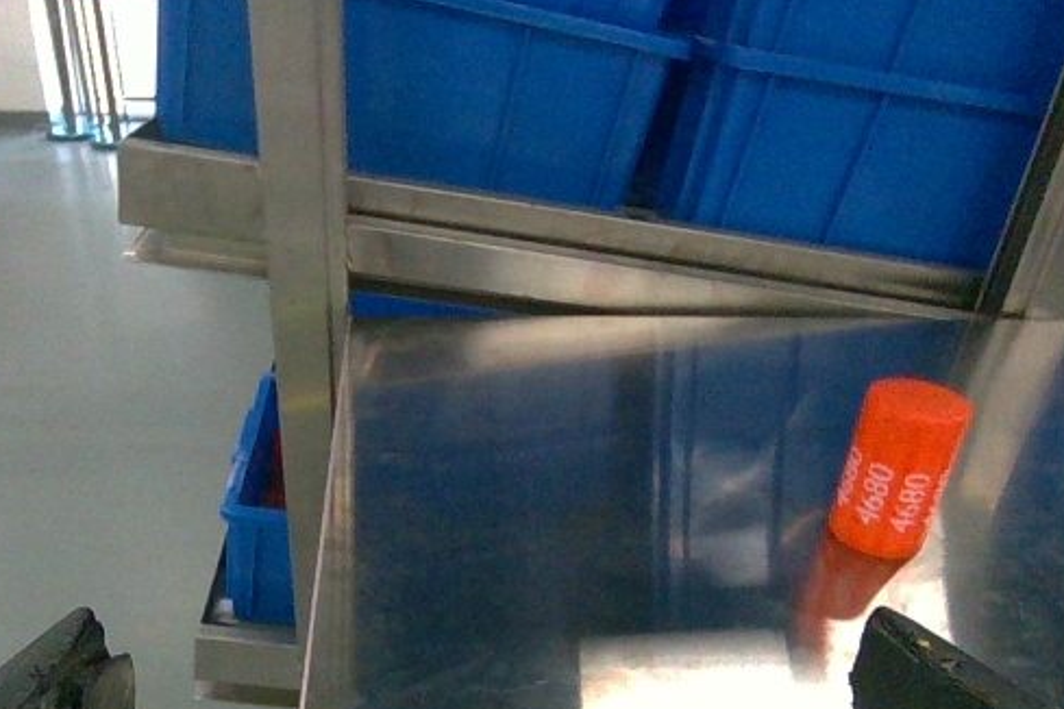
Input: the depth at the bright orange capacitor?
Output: 41.8 cm.
